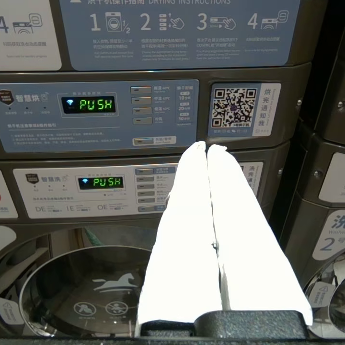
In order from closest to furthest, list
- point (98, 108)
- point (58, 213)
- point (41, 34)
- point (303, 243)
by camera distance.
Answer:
point (41, 34) < point (98, 108) < point (58, 213) < point (303, 243)

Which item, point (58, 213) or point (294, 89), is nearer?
point (294, 89)

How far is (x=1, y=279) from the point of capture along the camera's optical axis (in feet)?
2.147

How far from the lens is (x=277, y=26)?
395mm

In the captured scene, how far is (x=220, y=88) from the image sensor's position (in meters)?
0.437

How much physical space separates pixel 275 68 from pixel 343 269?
20.63 inches

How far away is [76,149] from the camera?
466 millimetres

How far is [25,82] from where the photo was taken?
1.330ft

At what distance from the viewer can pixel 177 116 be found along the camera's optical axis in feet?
1.474

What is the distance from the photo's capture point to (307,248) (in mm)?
667

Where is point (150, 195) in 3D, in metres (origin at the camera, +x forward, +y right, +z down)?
(0.531, -0.037, 0.038)

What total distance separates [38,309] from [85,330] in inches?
5.66

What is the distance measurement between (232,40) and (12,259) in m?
0.565

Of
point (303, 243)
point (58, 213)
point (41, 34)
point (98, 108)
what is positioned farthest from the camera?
point (303, 243)

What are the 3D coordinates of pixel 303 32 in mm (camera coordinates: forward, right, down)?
(408, 170, -181)

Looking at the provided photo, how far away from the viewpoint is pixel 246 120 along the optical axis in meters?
0.474

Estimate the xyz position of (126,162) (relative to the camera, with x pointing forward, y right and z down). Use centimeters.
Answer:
(48.9, -7.2, -1.4)

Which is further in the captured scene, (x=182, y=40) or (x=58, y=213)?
(x=58, y=213)

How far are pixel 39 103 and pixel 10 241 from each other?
0.303 meters

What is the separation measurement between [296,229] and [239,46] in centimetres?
41.6

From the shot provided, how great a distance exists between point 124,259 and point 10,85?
39.8 cm

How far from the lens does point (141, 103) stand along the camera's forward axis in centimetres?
43.2

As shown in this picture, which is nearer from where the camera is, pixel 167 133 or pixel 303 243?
pixel 167 133
